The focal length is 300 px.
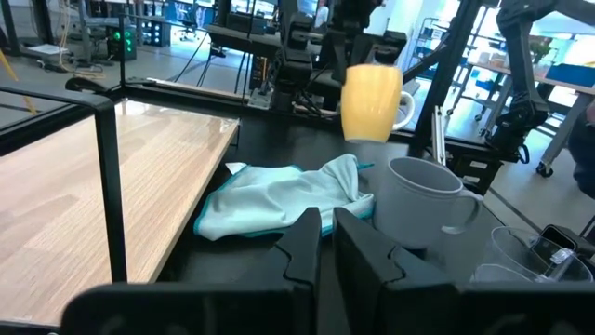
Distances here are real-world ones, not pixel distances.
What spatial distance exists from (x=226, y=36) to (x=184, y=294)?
119.5 cm

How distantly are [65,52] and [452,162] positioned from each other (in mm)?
4431

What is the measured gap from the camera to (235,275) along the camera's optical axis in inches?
11.19

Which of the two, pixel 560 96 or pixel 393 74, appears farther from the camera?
pixel 560 96

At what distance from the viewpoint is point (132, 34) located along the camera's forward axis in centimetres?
395.3

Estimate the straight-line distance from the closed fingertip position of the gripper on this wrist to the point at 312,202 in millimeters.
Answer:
281

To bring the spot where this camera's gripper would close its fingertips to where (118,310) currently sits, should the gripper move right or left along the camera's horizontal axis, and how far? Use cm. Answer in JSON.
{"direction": "left", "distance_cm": 3.2}

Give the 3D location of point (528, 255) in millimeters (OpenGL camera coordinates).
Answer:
(219, -81, -286)

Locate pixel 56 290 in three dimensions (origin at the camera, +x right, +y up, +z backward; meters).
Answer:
(-0.156, -0.076, -0.191)

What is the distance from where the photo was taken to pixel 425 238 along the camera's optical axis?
352 mm

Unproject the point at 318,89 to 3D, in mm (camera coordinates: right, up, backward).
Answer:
(64, 280, -1036)

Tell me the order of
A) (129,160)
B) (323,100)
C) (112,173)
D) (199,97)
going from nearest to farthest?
(112,173) < (129,160) < (199,97) < (323,100)

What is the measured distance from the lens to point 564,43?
3564 mm

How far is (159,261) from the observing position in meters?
0.230

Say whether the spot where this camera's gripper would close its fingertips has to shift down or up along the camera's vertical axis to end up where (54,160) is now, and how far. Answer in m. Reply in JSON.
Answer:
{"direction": "up", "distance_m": 0.031}

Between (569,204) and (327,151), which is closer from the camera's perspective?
(327,151)

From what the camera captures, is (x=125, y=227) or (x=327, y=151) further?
(x=327, y=151)

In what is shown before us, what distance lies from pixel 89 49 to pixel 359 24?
430.9 cm

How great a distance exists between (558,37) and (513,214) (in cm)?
255.4

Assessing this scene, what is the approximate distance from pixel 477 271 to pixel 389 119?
0.734ft

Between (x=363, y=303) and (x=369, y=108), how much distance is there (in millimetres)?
376

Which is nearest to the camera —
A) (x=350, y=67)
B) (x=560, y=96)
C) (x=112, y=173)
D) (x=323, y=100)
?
(x=112, y=173)

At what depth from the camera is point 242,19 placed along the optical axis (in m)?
1.107

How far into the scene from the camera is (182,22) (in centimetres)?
407.0

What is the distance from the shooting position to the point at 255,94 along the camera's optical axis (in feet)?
2.627

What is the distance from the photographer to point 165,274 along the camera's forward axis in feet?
0.884

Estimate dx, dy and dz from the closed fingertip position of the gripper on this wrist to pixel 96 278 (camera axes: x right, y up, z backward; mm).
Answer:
(-149, -54, -95)
